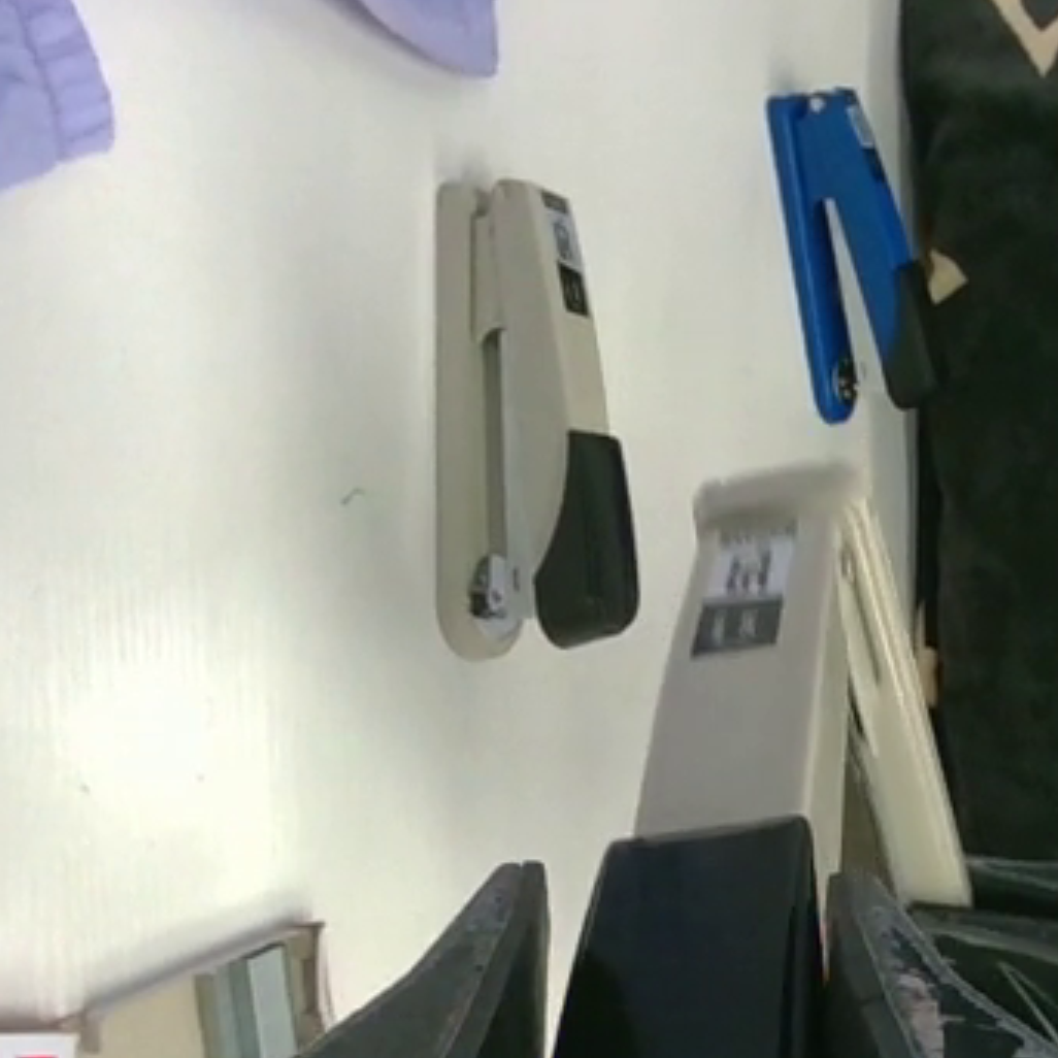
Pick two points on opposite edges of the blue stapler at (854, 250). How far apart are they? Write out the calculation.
Real size ~ 5.3 cm
Opposite edges: (794, 261), (907, 242)
Size in pixels = sqrt((907 - 794)**2 + (261 - 242)**2) = 115 px
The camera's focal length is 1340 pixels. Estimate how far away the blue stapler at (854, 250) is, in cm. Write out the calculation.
Distance from the camera = focal length * real size / size in pixels = 1340 * 5.3 / 115 = 61.8 cm
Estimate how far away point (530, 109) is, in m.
0.462
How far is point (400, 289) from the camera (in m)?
0.414
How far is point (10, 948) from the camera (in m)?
0.316
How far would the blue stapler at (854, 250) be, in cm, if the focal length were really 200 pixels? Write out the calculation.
Distance from the camera = focal length * real size / size in pixels = 200 * 5.3 / 115 = 9.2 cm
